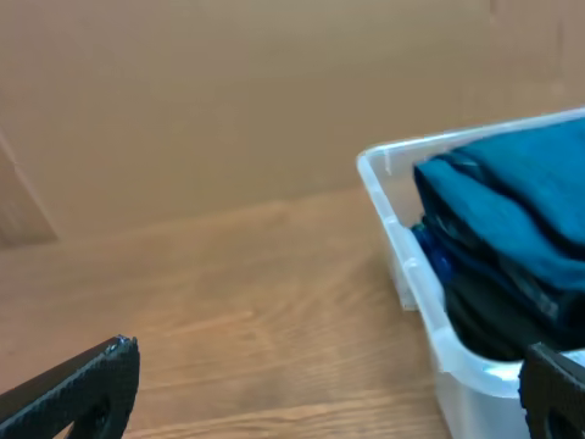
end effector approach distance the jeans at [572, 199]: 0.153 meters
sideways offset of the jeans at [572, 199] from fingertips: right 0.150 meters
